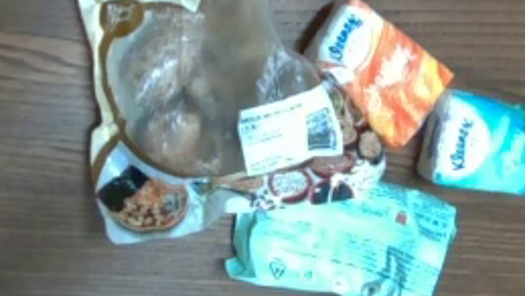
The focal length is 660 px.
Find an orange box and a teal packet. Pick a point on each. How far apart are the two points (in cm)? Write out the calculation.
Orange box: at (392, 78), depth ~ 35.3 cm
Teal packet: at (491, 136), depth ~ 36.2 cm
Gap across the image ~ 6.6 cm
Depth gap = 36.2 - 35.3 = 0.9 cm
Distance = sqrt(gap across the image**2 + depth gap**2) = sqrt(6.6**2 + 0.9**2) = 6.7 cm
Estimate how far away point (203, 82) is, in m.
0.325
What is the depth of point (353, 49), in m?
0.345
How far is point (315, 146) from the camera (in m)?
0.320
